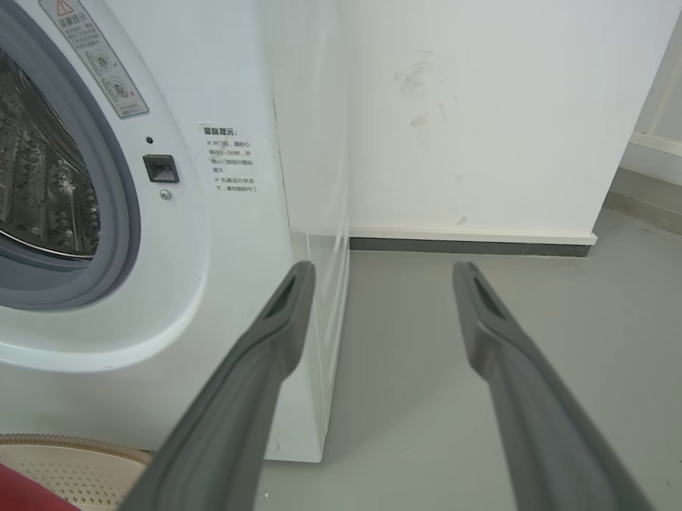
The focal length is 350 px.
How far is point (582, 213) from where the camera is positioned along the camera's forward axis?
34.22 inches

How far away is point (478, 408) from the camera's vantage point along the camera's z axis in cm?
61.8

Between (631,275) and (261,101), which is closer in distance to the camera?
(261,101)

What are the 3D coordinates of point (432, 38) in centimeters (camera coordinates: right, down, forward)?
(19.0, -45.6, 70.9)

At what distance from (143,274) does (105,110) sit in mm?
161

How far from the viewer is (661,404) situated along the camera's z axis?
58.8 cm

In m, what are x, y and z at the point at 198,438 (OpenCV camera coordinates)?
(-0.025, 0.033, 0.065)

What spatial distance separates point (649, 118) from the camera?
112.4 cm

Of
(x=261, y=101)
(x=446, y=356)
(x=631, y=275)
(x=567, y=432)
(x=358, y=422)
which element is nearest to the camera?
(x=567, y=432)

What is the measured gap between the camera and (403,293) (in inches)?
34.61

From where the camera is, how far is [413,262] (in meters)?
0.98

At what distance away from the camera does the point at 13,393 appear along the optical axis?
0.50 m

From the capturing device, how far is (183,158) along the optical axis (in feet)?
0.94

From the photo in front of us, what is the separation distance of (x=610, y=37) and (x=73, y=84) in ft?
2.91

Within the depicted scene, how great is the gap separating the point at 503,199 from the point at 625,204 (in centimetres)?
66.0

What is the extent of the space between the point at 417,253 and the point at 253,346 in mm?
963

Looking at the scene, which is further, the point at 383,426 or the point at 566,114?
the point at 566,114

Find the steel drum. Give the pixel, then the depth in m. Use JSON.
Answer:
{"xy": [4, 164], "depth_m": 0.610}

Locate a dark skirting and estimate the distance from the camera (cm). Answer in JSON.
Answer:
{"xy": [473, 245], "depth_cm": 97.1}
